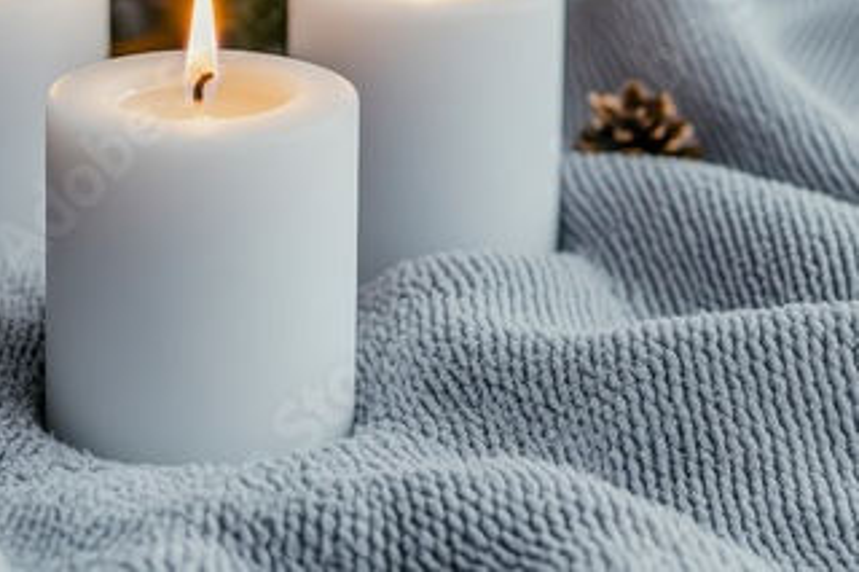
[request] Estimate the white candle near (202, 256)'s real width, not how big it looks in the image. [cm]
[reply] ~6.7 centimetres
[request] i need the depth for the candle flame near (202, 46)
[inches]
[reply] ~30.6 inches
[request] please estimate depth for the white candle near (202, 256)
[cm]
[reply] ~74.7 centimetres
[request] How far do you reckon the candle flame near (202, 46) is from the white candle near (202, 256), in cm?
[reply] ~5.5 centimetres
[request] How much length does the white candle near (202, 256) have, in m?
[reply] ~0.102 metres
